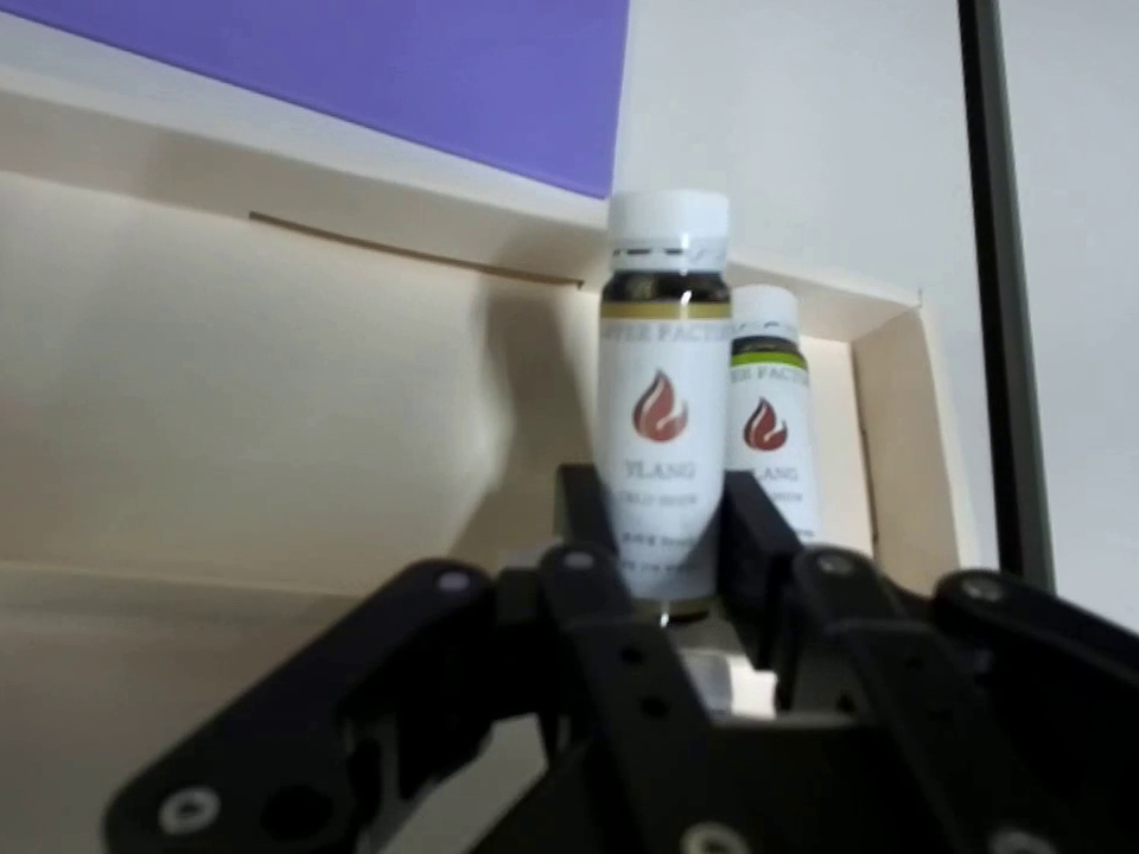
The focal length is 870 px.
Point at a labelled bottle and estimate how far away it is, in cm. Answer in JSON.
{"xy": [665, 310], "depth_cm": 14.9}
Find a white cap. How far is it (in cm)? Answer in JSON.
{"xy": [669, 223], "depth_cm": 14.8}
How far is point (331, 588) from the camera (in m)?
0.174
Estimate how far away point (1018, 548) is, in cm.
25.3
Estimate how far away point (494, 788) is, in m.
0.175
